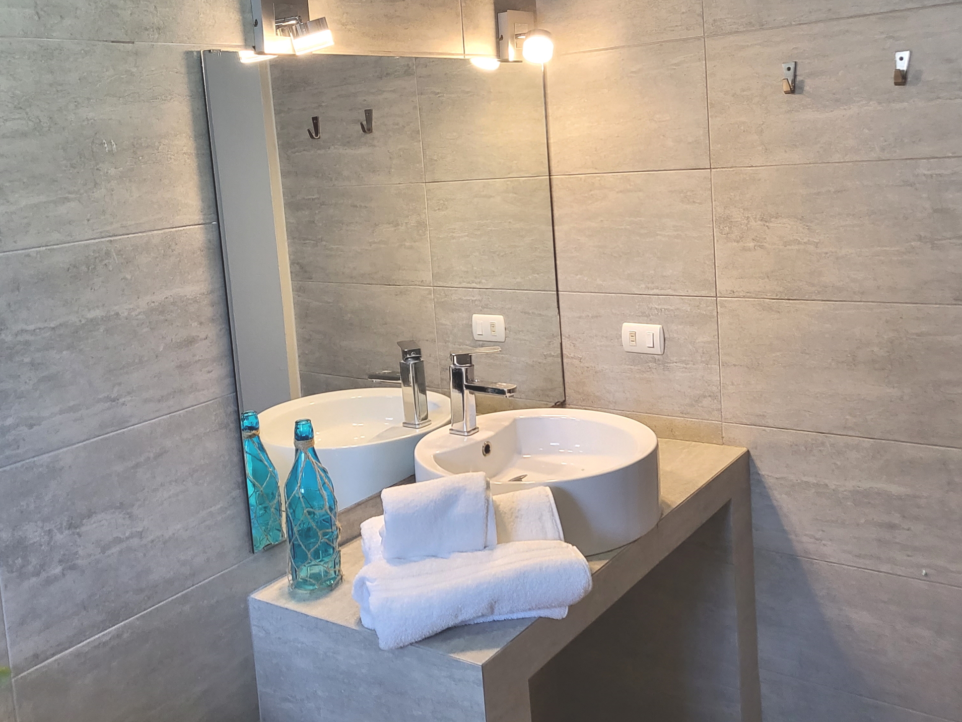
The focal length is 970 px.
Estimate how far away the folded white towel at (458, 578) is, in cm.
159.0
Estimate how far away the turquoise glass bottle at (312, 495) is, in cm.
173.3
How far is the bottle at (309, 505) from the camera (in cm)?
173.3
